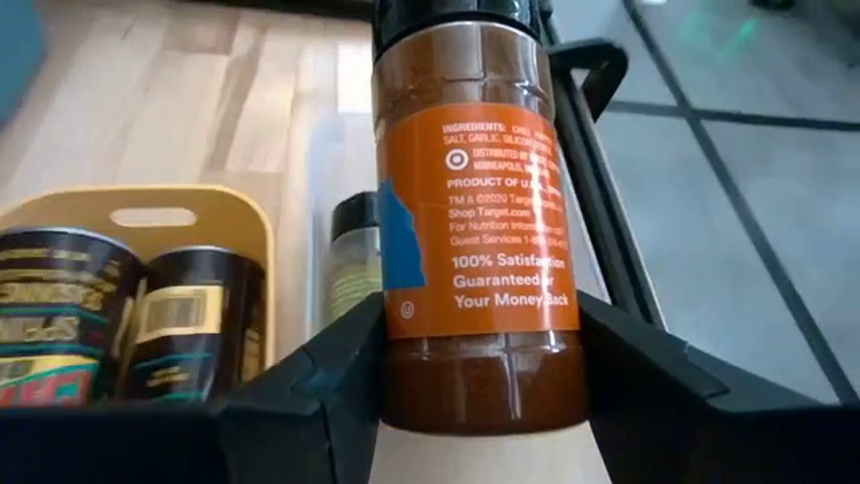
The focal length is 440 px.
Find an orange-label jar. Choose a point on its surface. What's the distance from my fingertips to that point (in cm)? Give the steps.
Where the fingertips would meet: pixel (472, 316), depth ≈ 10.9 cm
Orange-label jar: pixel (476, 250), depth ≈ 8.2 cm
Ahead = object depth − fingertip depth = 8.2 − 10.9 = -2.7 cm
Right of the fingertips ≈ -0.2 cm
Down from the fingertips ≈ -1.7 cm
Straight-line distance = √(ahead² + right² + down²) = √((-2.7)² + (-0.2)² + (-1.7)²) = 3.2 cm
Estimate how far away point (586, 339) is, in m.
0.089
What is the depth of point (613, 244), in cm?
27.0
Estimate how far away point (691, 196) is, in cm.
158.1
